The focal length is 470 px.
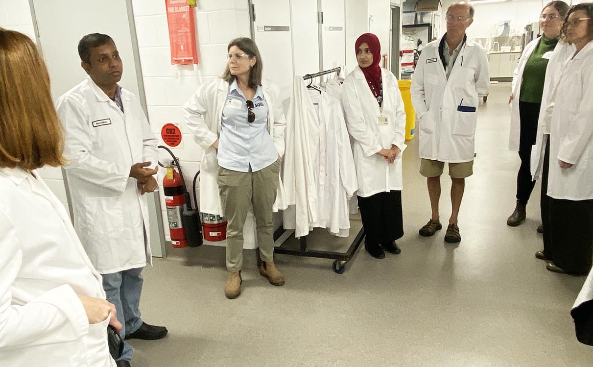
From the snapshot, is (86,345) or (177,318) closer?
(86,345)

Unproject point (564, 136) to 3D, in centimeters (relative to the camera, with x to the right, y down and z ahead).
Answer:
(164, -28, 289)

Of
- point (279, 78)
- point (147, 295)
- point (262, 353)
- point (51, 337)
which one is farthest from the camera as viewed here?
point (279, 78)

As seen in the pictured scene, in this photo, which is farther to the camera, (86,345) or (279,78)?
(279,78)

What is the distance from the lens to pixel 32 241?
3.38 ft

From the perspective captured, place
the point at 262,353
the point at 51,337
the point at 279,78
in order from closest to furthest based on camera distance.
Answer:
1. the point at 51,337
2. the point at 262,353
3. the point at 279,78

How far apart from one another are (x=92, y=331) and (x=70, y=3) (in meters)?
2.89

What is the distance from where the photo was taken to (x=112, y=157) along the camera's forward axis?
7.13 feet

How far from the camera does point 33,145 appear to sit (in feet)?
3.49

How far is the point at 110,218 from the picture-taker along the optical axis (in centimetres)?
219

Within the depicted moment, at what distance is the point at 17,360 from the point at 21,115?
56 cm

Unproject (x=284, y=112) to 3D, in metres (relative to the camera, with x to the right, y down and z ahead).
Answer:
(-0.09, -0.50, 3.31)

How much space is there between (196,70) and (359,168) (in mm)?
1327

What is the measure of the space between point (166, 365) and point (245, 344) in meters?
0.42

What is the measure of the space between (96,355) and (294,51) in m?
3.22

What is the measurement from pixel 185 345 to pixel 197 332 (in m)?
0.12

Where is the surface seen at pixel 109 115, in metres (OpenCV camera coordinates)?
(-0.87, -0.31, 2.16)

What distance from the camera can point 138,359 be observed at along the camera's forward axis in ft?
7.99

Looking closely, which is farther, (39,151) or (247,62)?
(247,62)

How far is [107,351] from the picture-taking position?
122cm

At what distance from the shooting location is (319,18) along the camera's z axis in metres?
4.47

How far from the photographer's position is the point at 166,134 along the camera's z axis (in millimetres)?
3440

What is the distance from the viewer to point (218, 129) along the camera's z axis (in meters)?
2.99
